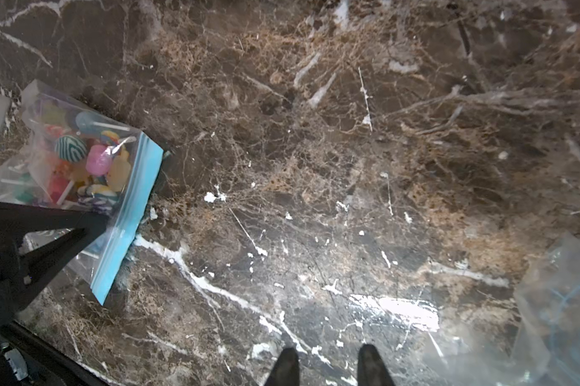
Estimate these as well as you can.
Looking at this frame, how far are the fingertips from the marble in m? Distance is 0.114 m.
